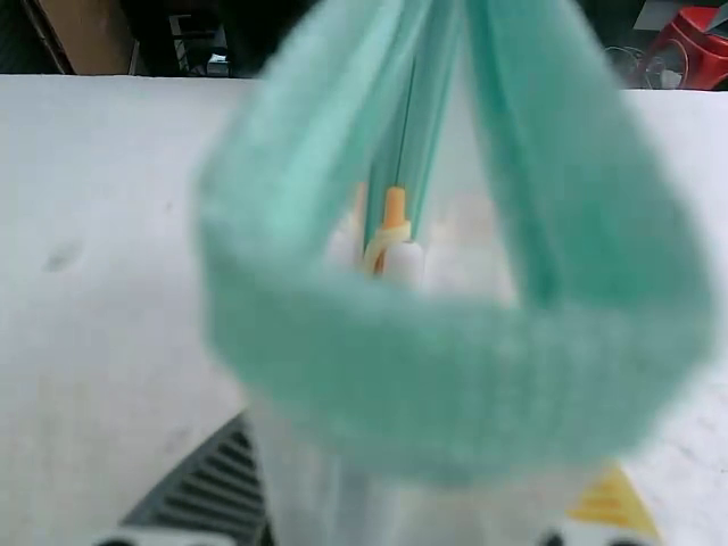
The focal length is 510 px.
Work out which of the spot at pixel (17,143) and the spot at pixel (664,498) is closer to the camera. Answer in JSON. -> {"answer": "spot at pixel (664,498)"}
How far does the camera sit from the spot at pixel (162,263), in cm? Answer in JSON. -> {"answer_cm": 32.1}
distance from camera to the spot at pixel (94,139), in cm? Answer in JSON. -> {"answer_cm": 39.6}
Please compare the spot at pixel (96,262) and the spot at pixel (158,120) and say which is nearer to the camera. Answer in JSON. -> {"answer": "spot at pixel (96,262)"}
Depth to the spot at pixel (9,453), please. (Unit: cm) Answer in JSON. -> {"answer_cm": 23.8}
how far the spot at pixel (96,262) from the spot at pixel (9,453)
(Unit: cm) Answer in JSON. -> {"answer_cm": 12.0}
